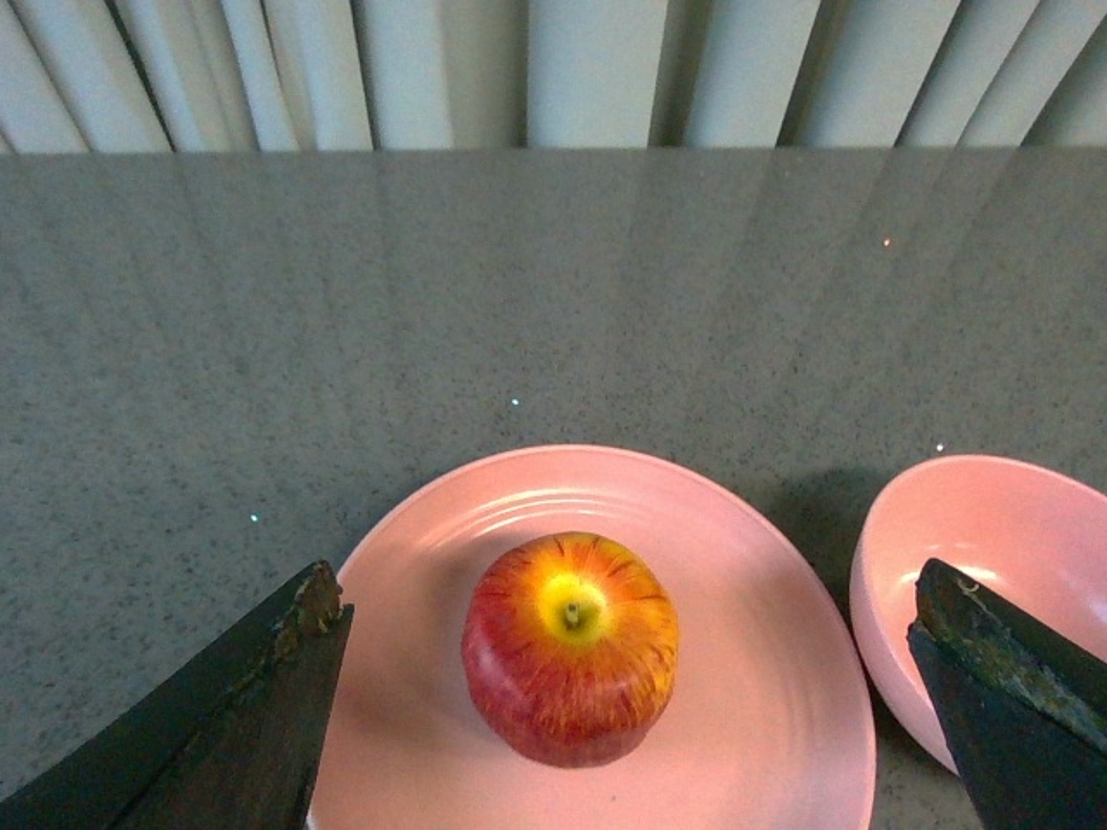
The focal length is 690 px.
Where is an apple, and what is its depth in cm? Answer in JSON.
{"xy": [571, 632], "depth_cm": 20.7}
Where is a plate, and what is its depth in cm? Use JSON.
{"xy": [763, 742], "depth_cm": 24.9}
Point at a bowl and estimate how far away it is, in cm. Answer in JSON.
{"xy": [1012, 523], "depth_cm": 28.8}
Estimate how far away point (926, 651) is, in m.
0.096
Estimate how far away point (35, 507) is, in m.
0.296
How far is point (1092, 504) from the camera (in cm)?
27.1
